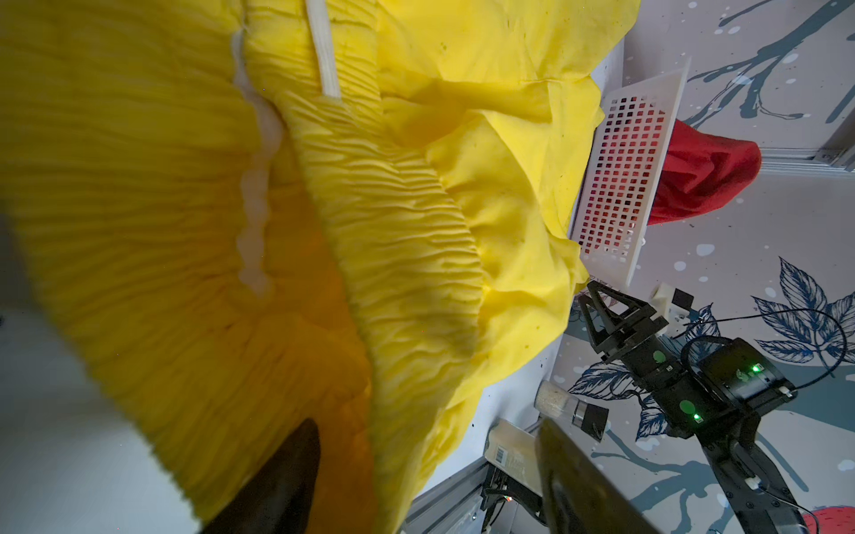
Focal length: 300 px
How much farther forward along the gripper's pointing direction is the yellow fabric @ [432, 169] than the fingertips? 0.069 meters.
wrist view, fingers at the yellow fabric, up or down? Up.
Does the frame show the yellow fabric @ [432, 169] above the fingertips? Yes.
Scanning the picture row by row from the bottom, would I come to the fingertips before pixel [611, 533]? No.
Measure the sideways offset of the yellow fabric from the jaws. Right: 0.004 meters.
